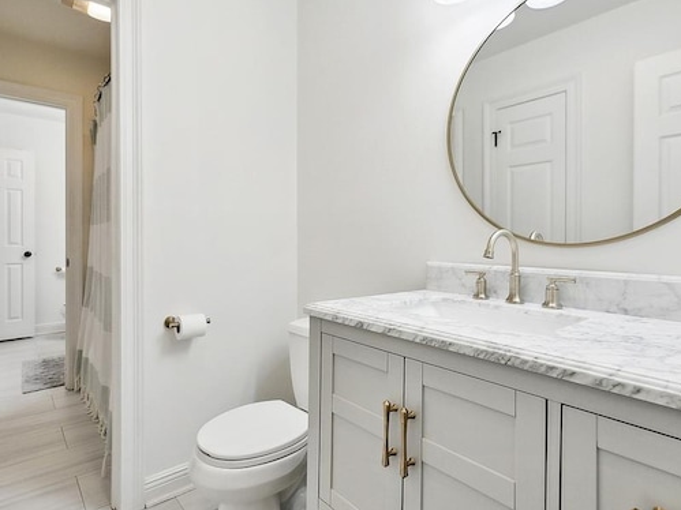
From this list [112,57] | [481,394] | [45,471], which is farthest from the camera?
[45,471]

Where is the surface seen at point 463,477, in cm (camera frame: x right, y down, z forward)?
(24, 44, 83)

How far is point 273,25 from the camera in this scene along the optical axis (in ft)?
6.75

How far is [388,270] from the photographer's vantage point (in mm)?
1737

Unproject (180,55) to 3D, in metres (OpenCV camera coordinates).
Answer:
(-0.69, -0.86, 1.73)

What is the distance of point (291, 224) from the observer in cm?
217

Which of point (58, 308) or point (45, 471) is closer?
point (45, 471)

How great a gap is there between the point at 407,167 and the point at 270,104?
845 millimetres

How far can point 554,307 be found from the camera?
1.20 m

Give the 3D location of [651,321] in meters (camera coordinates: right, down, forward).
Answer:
(0.76, 0.16, 1.04)

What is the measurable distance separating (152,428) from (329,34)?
6.37 ft

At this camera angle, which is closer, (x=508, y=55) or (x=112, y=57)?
(x=508, y=55)

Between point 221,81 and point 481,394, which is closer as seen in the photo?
point 481,394

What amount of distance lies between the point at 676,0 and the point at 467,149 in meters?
0.63

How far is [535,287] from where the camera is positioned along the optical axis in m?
1.28

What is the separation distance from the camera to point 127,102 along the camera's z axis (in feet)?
5.19

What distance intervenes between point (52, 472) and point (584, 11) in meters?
2.77

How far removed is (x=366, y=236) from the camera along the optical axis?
6.00 feet

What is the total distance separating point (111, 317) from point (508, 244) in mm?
1719

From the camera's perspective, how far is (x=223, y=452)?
4.34 feet

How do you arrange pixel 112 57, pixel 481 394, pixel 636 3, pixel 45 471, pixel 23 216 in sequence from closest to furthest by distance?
1. pixel 481 394
2. pixel 636 3
3. pixel 112 57
4. pixel 45 471
5. pixel 23 216

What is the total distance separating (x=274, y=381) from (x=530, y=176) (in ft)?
5.02

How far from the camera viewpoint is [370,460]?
3.33ft
